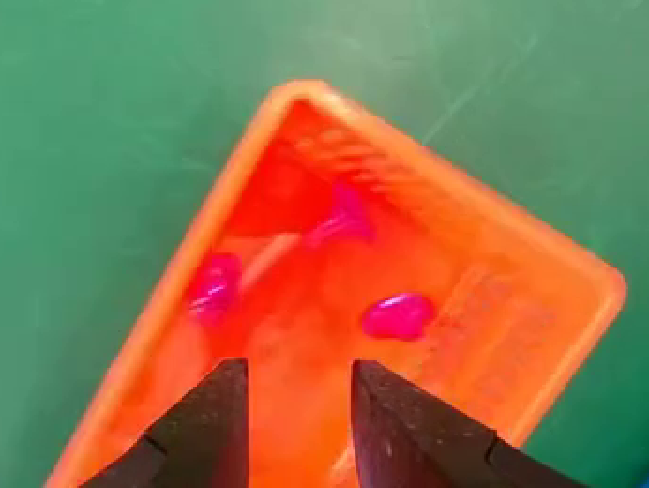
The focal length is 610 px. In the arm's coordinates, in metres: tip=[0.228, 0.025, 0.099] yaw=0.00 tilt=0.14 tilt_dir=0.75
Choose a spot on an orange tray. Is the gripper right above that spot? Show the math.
Orange tray: at (543, 284)
Where the gripper would land: (247, 263)
Offset right in the picture ≈ 0.086 m
Offset up in the picture ≈ -0.001 m
Picture right, in the arm's axes = (cos(yaw), sin(yaw)) = (cos(0.00), sin(0.00)) = (1.000, 0.000)
Picture up, in the arm's axes = (-sin(yaw), cos(yaw)) = (0.000, 1.000)
Move = offset right × picture right + offset up × picture up = 0.086 × (1.000, 0.000) + (-0.001) × (0.000, 1.000) = (0.086, -0.001) m
New position = tip + move = (0.228, 0.025) + (0.086, -0.001) = (0.314, 0.024) m
Length of the move = √(0.086² + (-0.001)²) = 0.086 m
Lined up (within 0.02 m)? 0.086 ≥ 0.02, so no
